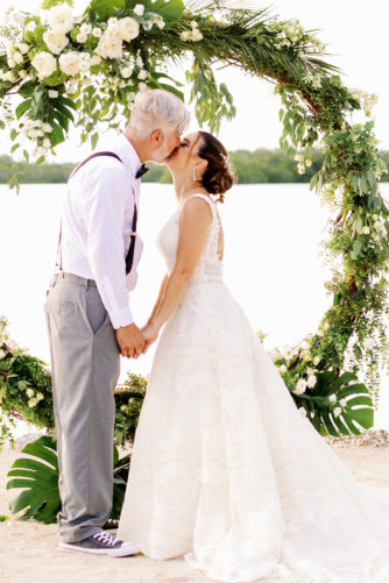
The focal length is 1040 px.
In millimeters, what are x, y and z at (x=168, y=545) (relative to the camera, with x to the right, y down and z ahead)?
(-119, 1143, 4818)

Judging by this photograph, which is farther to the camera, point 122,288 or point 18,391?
point 18,391

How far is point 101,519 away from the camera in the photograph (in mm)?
4994

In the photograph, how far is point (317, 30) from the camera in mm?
5837

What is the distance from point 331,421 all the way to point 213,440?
1.38 metres

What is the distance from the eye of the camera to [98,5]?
5.43 metres

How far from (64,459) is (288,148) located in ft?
7.82

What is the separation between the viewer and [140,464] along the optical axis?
4961 millimetres

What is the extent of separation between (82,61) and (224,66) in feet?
2.99

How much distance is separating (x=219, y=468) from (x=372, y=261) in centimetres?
174

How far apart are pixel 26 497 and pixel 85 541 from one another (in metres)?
0.68

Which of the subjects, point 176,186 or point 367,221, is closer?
point 176,186

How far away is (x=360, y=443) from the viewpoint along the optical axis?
25.8 ft

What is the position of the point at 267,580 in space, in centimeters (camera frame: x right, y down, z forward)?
(30, 121, 448)

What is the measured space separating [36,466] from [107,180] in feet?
5.49

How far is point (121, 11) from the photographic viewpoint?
18.0 ft

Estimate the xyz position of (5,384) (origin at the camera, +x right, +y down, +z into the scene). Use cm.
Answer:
(-102, 50, 569)

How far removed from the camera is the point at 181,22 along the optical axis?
18.4ft

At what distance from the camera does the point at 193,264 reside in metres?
4.88

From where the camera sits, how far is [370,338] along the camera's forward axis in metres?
6.06
